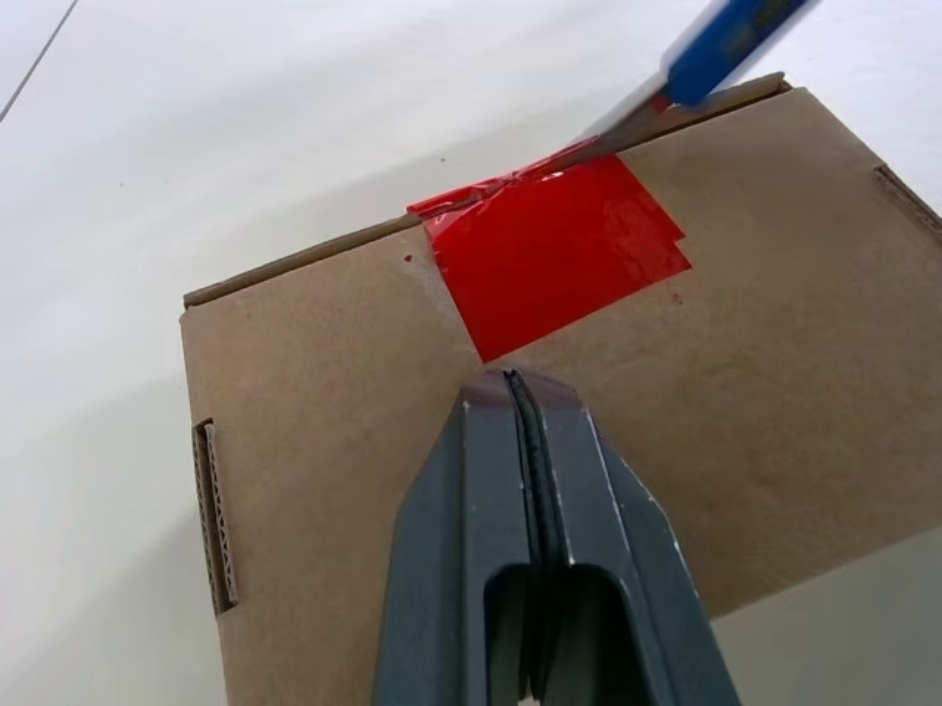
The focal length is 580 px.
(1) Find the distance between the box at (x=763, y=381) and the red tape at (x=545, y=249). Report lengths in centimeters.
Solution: 5.0 centimetres
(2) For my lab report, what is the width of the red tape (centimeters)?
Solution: 4.9 centimetres
